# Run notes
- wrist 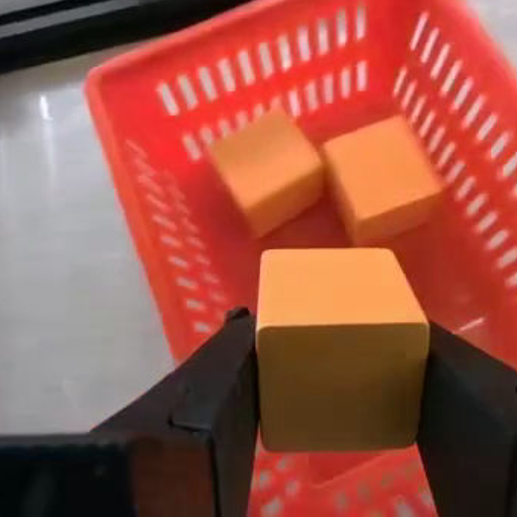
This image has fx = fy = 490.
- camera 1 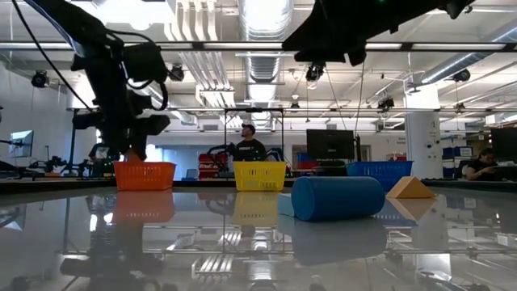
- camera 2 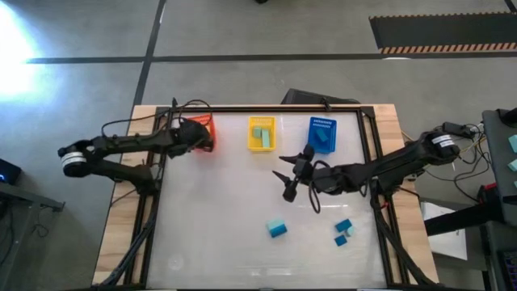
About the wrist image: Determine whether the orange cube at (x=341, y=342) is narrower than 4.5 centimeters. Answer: yep
